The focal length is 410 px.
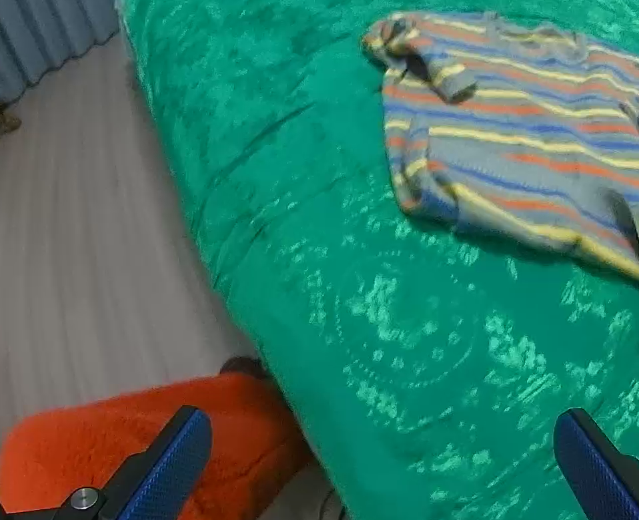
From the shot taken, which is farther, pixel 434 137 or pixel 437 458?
pixel 434 137

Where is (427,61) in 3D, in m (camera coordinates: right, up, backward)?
(0.112, 0.225, -0.410)

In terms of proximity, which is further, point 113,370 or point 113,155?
point 113,155

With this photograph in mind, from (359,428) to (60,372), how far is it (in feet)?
2.83

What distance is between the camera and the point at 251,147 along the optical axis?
0.39 meters

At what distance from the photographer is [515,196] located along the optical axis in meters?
0.31

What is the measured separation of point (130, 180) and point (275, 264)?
38.21 inches

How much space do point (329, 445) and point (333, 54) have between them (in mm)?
438

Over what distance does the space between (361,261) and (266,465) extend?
9.73 inches

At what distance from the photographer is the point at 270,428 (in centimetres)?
45.6

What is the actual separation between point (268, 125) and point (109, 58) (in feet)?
5.93

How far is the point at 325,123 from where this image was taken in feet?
1.30

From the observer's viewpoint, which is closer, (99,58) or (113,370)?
(113,370)

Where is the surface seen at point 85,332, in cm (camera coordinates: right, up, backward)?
(-56.2, -15.7, -85.0)

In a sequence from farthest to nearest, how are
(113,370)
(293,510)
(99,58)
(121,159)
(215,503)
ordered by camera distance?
(99,58) → (121,159) → (113,370) → (293,510) → (215,503)

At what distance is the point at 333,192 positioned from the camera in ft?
1.13

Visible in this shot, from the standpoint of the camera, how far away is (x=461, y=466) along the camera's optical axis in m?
0.21

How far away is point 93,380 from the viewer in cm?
78.2

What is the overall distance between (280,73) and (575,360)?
43.0 centimetres

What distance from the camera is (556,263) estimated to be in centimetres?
28.5

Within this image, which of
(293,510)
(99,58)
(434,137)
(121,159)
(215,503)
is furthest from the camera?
(99,58)

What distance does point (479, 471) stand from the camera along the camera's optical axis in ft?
0.69

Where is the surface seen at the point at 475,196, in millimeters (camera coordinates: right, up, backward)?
(120, 51, -303)
